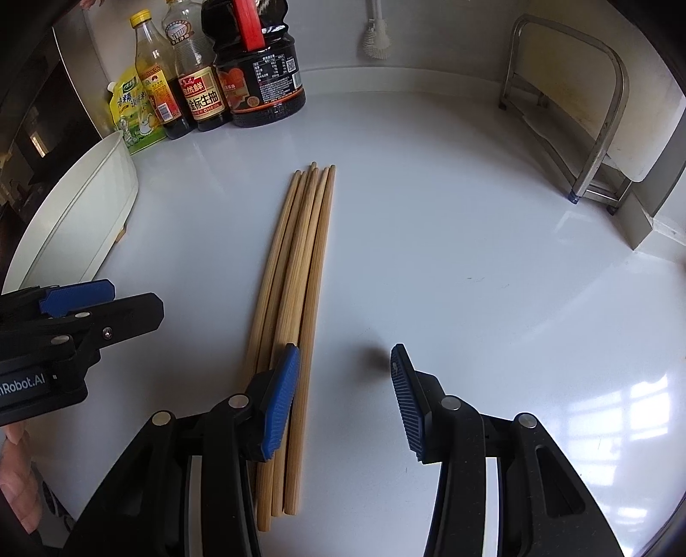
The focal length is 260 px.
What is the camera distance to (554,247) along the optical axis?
0.151 m

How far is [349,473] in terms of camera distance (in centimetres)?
10.3

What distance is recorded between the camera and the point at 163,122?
0.876 feet

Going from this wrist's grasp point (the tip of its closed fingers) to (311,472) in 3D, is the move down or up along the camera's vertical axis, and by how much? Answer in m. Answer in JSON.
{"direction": "down", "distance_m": 0.050}

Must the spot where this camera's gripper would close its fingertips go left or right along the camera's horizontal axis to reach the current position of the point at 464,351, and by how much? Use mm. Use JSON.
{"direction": "right", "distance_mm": 62}

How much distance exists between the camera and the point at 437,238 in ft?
0.529

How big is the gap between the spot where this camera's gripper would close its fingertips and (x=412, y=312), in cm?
4.5

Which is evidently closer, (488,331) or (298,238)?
(488,331)

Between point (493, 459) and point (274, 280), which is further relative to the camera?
point (274, 280)

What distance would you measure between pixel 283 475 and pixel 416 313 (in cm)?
10.9

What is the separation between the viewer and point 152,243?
7.43 inches

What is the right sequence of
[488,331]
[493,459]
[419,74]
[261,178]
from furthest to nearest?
[419,74]
[261,178]
[488,331]
[493,459]

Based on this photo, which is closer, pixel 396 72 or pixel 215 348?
pixel 215 348

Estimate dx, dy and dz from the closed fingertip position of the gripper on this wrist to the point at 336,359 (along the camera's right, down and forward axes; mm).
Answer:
(-5, -2, 2)

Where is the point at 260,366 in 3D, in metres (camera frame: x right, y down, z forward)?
(-0.043, 0.039, 0.128)

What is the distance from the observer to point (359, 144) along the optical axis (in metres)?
0.221

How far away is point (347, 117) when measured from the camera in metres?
0.253

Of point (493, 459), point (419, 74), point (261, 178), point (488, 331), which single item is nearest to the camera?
point (493, 459)

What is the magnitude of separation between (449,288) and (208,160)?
0.278m

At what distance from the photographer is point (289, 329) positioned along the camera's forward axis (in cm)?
13.4

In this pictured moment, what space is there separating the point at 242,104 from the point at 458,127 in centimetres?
25.1

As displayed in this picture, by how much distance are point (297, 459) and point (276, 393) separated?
49 mm

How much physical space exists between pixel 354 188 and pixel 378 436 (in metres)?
0.167

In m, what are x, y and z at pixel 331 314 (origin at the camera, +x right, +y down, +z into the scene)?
(-0.007, 0.012, 0.143)

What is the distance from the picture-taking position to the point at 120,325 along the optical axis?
0.266 feet

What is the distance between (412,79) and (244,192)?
286mm

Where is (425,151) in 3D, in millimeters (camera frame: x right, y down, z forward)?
(75, -128, 209)
